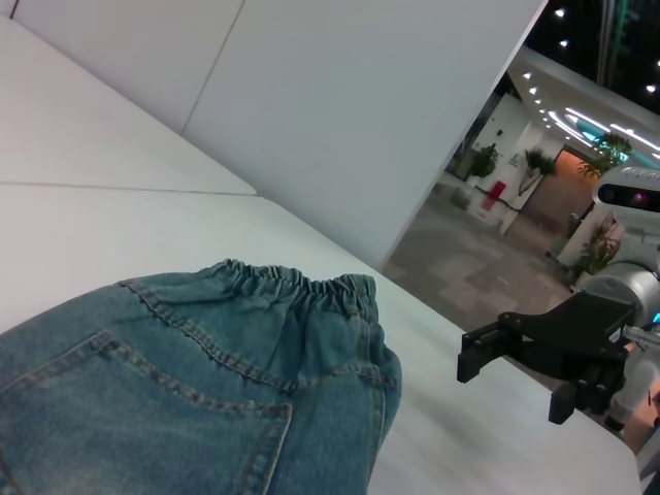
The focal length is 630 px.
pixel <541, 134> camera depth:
558 cm
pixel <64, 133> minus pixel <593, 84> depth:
-470 cm
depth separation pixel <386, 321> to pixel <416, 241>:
381 cm
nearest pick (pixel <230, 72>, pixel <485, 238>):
Pixel <230, 72>
